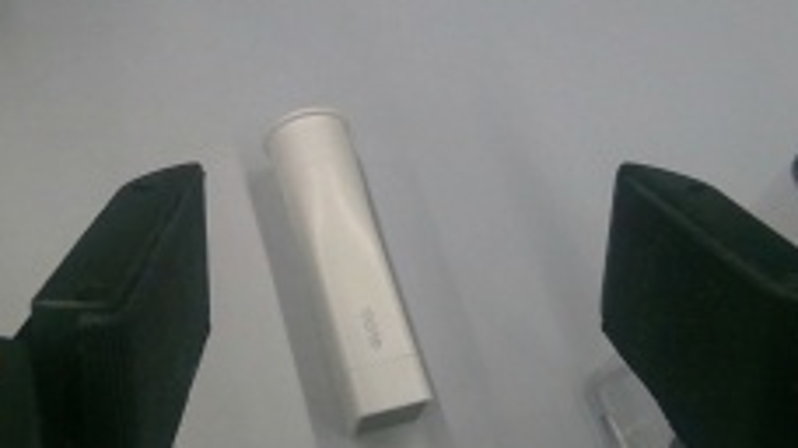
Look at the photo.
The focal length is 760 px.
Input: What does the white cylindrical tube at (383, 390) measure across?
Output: 2.0 cm
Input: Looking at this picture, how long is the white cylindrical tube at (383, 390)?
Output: 9.0 cm
